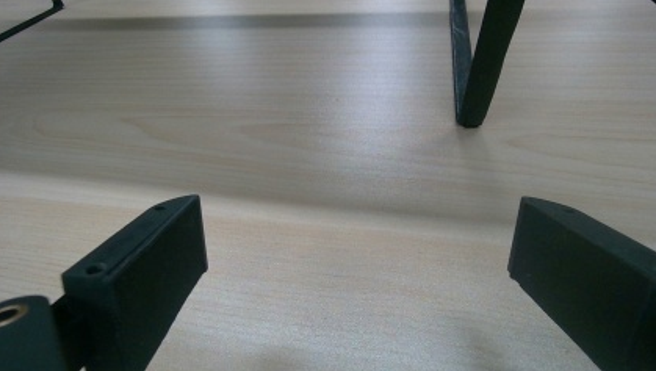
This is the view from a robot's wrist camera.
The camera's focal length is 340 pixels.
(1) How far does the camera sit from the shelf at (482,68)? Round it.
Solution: approx. 20 centimeters
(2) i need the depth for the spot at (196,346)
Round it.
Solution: approx. 15 centimeters
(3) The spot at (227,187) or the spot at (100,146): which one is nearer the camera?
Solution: the spot at (227,187)
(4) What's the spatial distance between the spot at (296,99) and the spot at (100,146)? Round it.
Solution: approx. 15 centimeters
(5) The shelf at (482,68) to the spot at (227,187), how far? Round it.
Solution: approx. 17 centimeters
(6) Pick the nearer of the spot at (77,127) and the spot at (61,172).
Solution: the spot at (61,172)
